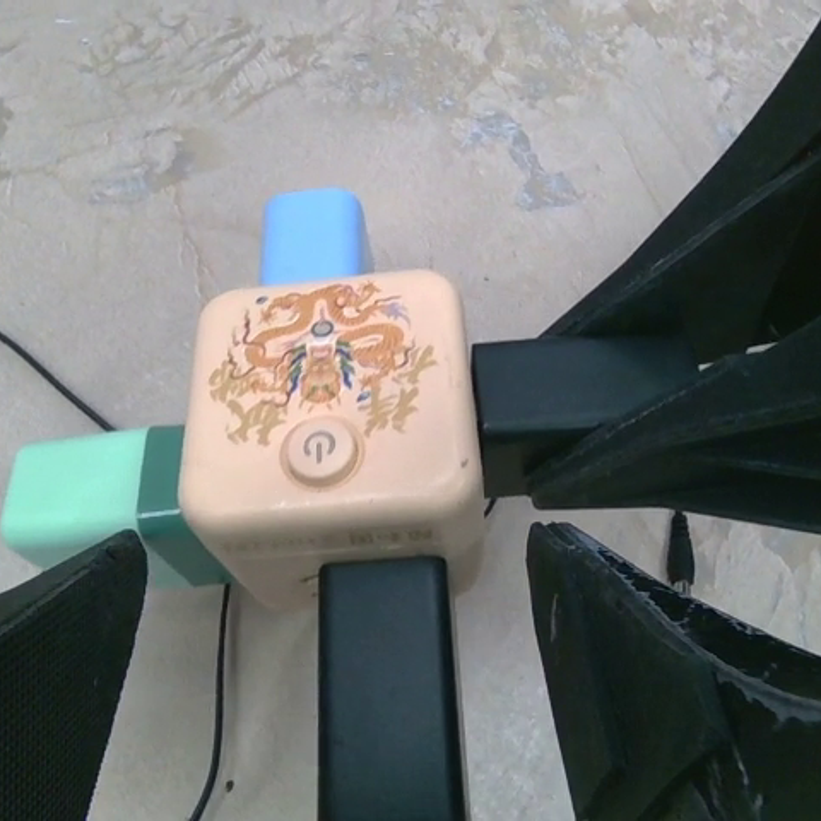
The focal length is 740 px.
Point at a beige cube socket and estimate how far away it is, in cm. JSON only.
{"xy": [330, 443], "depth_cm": 13.2}
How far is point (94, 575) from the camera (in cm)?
11.5
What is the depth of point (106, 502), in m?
0.153
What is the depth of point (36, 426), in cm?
23.2
